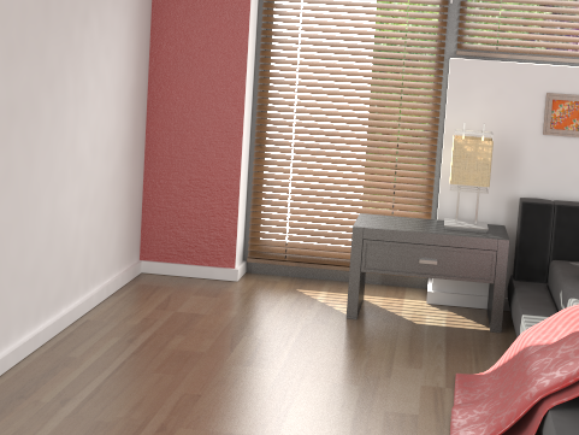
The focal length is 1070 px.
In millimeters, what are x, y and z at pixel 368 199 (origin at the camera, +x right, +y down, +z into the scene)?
(410, -94, 5484)

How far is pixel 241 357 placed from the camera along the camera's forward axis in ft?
13.8

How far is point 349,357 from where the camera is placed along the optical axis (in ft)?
14.0

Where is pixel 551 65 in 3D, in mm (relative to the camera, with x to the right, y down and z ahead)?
(1244, -718, 4985)

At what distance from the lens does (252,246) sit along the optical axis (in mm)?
5632

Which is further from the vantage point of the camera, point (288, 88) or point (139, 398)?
point (288, 88)

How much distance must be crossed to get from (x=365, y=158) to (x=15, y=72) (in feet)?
7.20

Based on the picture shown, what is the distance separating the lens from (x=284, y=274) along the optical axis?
18.5 ft

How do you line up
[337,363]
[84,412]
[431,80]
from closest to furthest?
1. [84,412]
2. [337,363]
3. [431,80]

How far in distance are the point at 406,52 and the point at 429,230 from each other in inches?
42.5

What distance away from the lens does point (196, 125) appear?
5382mm

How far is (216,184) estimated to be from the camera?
213 inches

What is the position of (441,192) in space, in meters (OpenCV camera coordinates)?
(0.74, -0.12, 5.15)

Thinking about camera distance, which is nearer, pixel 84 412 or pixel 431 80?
pixel 84 412

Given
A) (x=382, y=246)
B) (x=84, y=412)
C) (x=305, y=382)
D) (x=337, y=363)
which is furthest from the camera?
(x=382, y=246)

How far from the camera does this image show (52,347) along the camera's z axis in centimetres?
418

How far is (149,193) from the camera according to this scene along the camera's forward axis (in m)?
5.47

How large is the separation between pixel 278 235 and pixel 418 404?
198cm

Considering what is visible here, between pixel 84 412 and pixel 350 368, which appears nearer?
pixel 84 412

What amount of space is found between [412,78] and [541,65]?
68cm

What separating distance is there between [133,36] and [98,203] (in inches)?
33.3

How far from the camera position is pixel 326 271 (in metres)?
5.61

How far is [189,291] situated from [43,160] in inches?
52.6
